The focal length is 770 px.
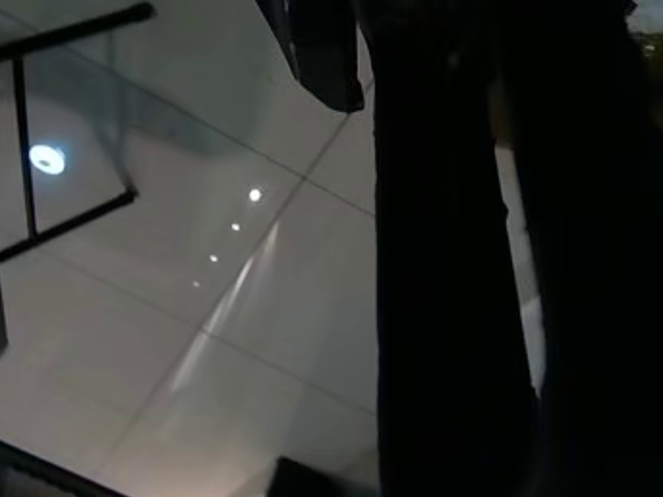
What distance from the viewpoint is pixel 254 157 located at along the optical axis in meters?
1.155

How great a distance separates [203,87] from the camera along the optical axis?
3.528 ft

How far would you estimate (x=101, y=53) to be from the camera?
3.522 feet

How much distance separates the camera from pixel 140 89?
1.111m

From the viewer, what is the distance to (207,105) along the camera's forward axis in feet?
3.609

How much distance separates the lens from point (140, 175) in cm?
125.7

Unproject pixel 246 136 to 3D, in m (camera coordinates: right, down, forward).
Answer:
(-0.125, -0.165, 1.124)

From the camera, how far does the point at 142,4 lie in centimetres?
98.5

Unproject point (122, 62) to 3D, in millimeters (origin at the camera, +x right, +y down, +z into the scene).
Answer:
(-294, -262, 1076)

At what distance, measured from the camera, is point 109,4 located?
1001 millimetres

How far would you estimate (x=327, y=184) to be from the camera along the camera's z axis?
1156mm
